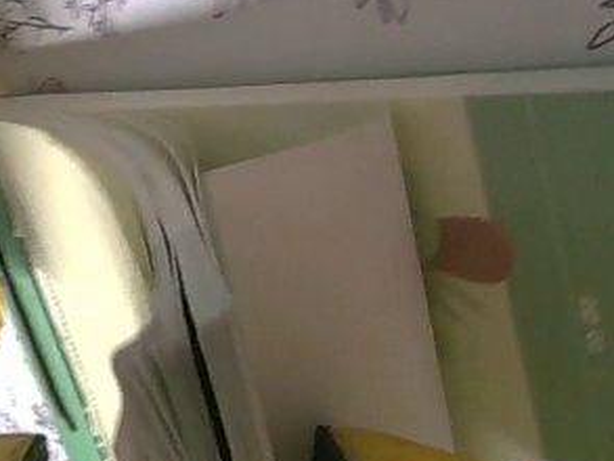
Q: Tell me the distance from the viewpoint to point (267, 143). [inches]
A: 4.3 inches
Q: Range to point (51, 334)? [inches]
A: 6.8 inches
Q: Between point (281, 76) and point (208, 436), which is nearer the lens?
A: Point (208, 436)
Q: What is the distance between the camera and point (158, 363)? [inches]
A: 3.4 inches
Q: In this picture, how far from the camera is point (304, 380)? [inches]
A: 3.9 inches
Q: Checking: how far is point (51, 334) from point (267, 143)? [inches]
A: 3.4 inches
Q: How far is point (304, 380) located from point (281, 76)? [inches]
A: 1.7 inches
